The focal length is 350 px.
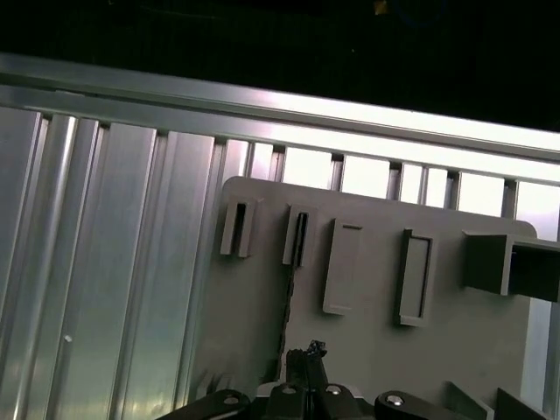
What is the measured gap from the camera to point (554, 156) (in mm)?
237

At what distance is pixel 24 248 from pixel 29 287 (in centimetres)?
2.5

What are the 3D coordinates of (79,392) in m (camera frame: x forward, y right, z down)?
(0.222, -0.130, 0.115)

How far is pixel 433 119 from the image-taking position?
9.31 inches

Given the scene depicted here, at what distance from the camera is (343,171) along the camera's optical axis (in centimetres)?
23.3

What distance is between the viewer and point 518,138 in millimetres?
237

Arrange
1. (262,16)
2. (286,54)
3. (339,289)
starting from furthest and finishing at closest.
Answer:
(262,16) > (286,54) > (339,289)

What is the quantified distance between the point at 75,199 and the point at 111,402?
0.14 meters

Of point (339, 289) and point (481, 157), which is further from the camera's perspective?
point (481, 157)

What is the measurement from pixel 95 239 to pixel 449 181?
240 mm

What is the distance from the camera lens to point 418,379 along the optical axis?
220mm

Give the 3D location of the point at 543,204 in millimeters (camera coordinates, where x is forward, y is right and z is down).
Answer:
(235, 182, -7)

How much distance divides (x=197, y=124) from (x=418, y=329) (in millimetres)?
198

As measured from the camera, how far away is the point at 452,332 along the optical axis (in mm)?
222

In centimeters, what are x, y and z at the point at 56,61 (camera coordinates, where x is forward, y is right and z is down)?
(23.2, -15.1, -10.4)

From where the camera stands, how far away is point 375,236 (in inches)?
8.83

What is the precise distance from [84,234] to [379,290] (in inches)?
7.72

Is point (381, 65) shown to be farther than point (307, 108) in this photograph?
Yes

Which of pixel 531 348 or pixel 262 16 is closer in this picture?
pixel 531 348

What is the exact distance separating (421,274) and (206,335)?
0.14 metres

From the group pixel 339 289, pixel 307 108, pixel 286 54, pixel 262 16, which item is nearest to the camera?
pixel 339 289

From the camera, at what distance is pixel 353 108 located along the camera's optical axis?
0.773ft

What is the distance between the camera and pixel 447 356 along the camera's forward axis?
0.724 ft
